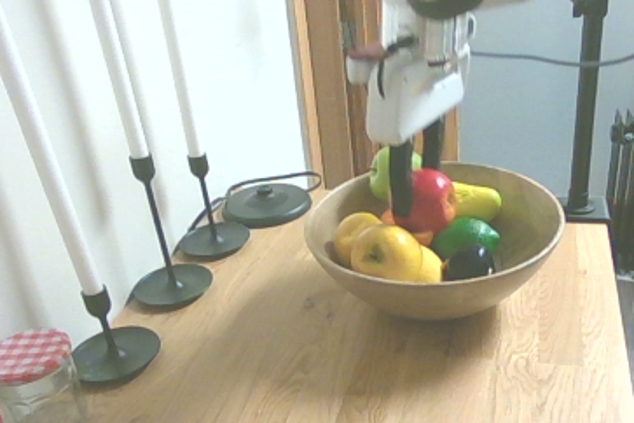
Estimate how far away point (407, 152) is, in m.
0.739
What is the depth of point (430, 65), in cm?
72.0
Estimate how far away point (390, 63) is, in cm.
67.0
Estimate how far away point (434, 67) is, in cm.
71.9
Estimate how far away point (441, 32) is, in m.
0.692
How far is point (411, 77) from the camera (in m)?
0.685
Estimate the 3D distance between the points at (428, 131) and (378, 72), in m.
0.165
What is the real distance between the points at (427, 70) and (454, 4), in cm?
15.6
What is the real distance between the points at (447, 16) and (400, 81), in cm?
10.3
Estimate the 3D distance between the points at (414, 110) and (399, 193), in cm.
10.2
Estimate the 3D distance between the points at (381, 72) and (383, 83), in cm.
1.1
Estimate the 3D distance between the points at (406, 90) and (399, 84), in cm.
1.5
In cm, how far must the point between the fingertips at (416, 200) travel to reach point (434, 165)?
4.8
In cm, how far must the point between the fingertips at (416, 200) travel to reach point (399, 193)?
5.0
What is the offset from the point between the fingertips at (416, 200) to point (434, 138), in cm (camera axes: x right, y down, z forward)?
2.0, -7.1, -0.8
